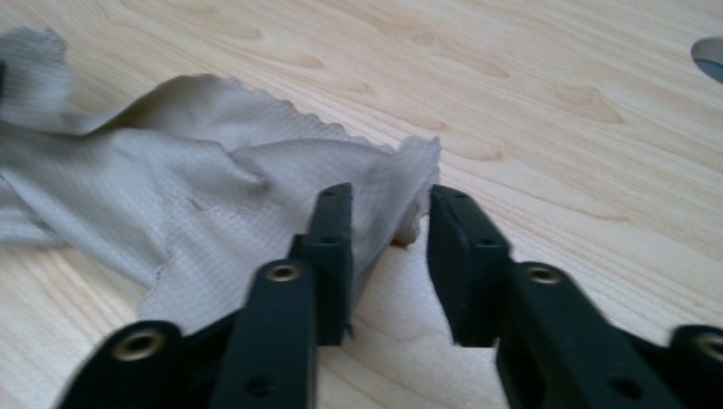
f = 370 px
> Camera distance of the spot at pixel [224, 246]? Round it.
It's roughly 15 cm from the lens.
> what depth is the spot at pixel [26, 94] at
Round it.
Close to 16 cm.
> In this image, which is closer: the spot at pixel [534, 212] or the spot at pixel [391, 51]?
The spot at pixel [534, 212].
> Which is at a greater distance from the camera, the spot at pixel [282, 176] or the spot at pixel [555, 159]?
The spot at pixel [555, 159] is farther.
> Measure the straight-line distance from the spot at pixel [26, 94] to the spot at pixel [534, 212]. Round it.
I'd say 24 cm.
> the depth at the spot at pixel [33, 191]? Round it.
Roughly 16 cm.
